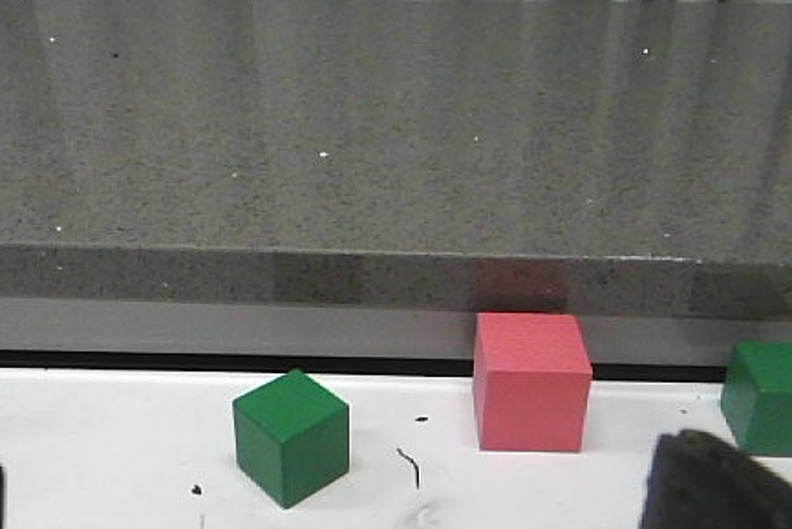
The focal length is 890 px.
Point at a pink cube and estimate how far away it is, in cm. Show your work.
Location: (533, 370)
Edges: (533, 313), (533, 449)
Span in the image = 449 − 313 = 136 px
Actual span ≈ 8.1 cm
Depth = focal length × actual span ÷ span in the image = 890 × 8.1 ÷ 136 = 53.0 cm
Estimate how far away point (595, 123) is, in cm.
73.6
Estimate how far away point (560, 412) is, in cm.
51.6
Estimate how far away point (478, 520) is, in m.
0.49
